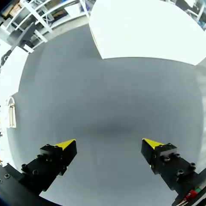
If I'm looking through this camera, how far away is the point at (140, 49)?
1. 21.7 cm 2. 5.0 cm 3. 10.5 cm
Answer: 1
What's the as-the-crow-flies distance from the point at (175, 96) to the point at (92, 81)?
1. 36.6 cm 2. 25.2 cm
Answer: 2
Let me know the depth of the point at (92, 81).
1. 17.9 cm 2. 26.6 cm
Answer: 2
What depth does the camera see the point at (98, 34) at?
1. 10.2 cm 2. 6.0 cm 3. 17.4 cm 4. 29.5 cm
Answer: 3
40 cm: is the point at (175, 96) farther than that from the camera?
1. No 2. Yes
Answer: 1
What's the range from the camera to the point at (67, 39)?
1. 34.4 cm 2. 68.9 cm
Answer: 1
